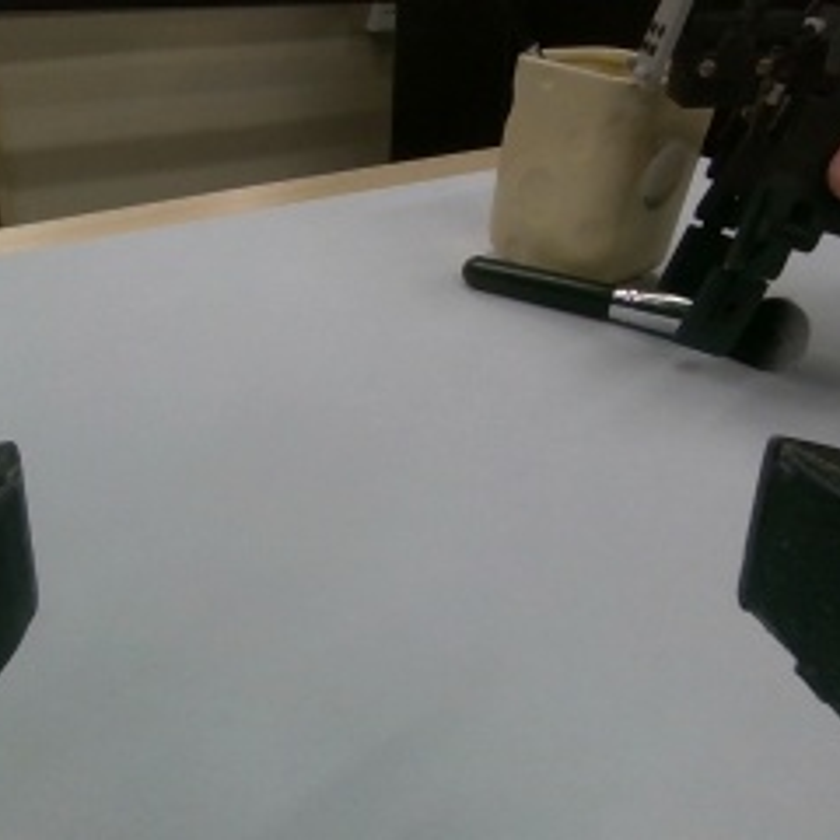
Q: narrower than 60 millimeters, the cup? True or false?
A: false
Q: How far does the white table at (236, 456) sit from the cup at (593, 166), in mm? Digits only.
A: 233
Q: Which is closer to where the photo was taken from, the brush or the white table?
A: white table
